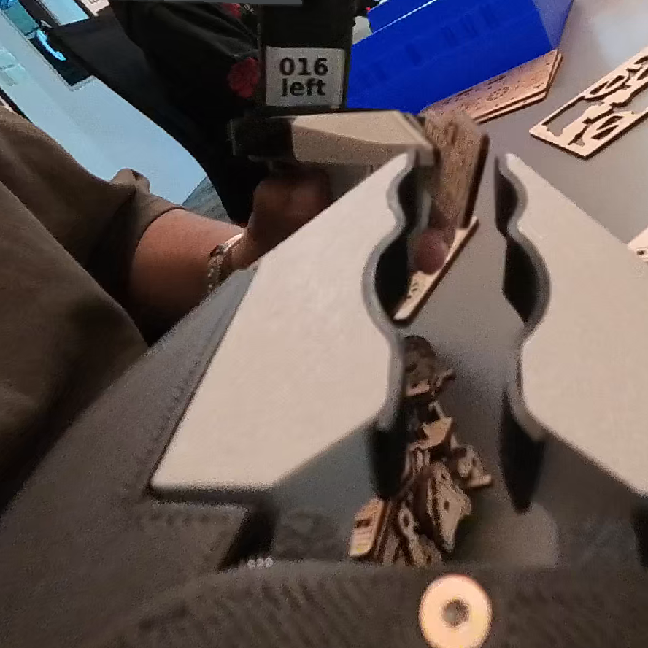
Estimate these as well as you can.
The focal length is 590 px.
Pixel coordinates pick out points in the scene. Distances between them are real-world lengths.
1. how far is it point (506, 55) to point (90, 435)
around 560 millimeters
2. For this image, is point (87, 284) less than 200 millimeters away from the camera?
no
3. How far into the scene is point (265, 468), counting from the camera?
around 73 millimeters
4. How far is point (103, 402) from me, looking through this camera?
around 84 millimeters
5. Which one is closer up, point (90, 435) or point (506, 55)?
point (90, 435)
